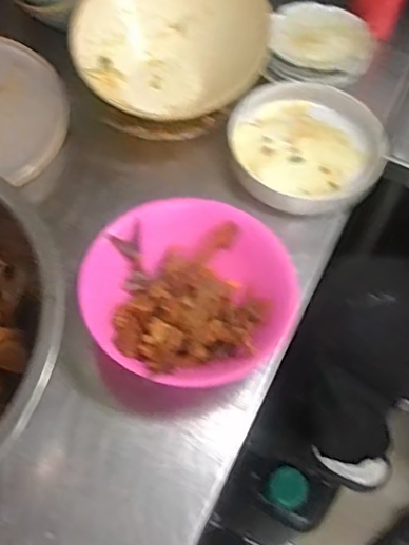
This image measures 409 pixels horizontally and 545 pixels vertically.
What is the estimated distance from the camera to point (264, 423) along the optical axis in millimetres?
1006

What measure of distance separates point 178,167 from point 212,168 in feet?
0.137

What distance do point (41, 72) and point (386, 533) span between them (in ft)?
3.713

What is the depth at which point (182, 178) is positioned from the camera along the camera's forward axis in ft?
2.620

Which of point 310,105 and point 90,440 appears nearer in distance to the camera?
point 90,440

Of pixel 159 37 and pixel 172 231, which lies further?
pixel 159 37

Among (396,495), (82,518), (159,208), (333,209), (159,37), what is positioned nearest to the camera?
(82,518)

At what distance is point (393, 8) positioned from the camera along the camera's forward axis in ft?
2.953

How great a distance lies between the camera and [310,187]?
0.805 meters

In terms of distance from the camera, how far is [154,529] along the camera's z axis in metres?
0.581

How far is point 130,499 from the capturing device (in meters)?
0.596

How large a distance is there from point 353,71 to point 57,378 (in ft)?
1.813

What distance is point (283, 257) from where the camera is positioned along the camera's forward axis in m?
0.681

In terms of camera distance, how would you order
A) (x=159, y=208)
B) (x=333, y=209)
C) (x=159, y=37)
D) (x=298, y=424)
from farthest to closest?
(x=298, y=424)
(x=159, y=37)
(x=333, y=209)
(x=159, y=208)

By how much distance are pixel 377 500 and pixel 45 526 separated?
3.077 feet

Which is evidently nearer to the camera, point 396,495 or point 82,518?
point 82,518

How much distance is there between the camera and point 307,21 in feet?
2.912

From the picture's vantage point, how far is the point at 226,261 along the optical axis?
2.306 feet

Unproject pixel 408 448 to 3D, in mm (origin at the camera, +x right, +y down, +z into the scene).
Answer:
(427, 370, 1317)

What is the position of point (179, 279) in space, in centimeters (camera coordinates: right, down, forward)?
(-2.7, 0.8, 68.9)

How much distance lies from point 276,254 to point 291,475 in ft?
1.768

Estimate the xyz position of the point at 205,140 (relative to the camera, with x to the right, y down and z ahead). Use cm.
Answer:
(0.0, -16.1, 79.4)

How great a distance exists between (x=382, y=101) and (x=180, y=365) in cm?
51.3
